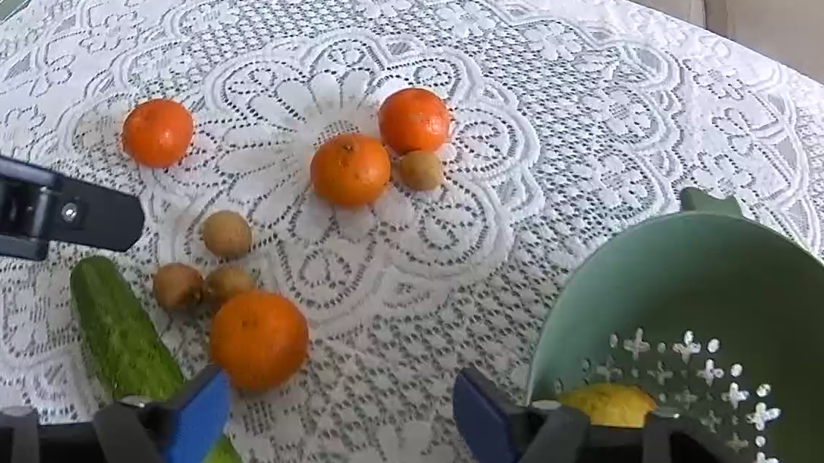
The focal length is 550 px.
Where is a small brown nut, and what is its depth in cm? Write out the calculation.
Position in the image: (226, 235)
Opposite edges: (219, 211), (234, 257)
Span in the image = sqrt((234 - 219)^2 + (257 - 211)^2) = 48 px
Actual span: about 2.7 cm
Depth = focal length * actual span / span in the image = 550 * 2.7 / 48 = 30.9 cm
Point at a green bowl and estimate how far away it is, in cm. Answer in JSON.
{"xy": [782, 367], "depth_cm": 21.3}
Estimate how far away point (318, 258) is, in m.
0.303
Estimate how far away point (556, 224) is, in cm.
30.5
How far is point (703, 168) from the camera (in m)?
0.324
